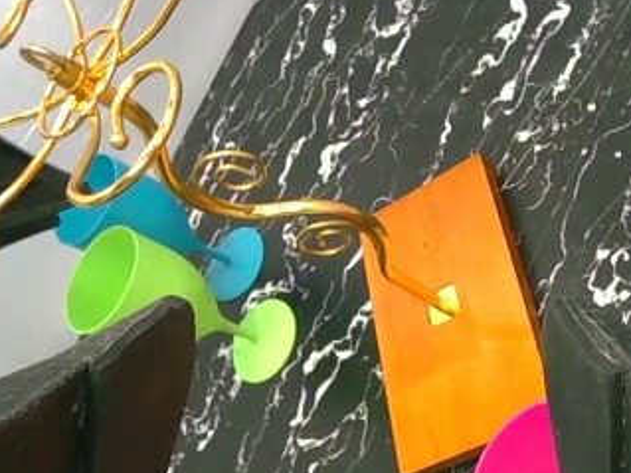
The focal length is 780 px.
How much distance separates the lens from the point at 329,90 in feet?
2.507

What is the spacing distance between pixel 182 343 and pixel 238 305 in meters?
0.594

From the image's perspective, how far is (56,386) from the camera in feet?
0.320

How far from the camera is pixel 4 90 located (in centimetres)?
82.4

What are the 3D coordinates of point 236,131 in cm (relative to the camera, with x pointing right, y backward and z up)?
(-8.3, -84.7, 11.2)

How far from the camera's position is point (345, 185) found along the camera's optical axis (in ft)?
2.277

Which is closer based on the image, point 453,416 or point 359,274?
point 453,416

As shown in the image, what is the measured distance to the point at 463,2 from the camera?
2.237 ft

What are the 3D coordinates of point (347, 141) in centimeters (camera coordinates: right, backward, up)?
(3.0, -71.5, 8.7)

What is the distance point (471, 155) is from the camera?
0.578m

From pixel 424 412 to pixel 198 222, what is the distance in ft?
1.262

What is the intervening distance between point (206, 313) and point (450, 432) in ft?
0.712

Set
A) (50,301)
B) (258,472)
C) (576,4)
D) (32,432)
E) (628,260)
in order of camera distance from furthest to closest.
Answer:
(50,301), (258,472), (576,4), (628,260), (32,432)

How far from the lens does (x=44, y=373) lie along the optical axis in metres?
0.105

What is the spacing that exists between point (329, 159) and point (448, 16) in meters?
0.168

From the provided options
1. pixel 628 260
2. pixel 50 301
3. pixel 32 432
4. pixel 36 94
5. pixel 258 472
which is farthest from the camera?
pixel 50 301

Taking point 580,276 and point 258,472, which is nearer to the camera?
point 580,276

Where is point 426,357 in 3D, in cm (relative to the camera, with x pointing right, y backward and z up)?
(7.7, -53.7, -8.4)

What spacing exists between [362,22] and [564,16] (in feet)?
0.768

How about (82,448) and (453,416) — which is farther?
(453,416)

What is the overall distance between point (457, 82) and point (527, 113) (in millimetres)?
85

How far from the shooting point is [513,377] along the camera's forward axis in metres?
0.485

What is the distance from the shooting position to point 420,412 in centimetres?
52.4
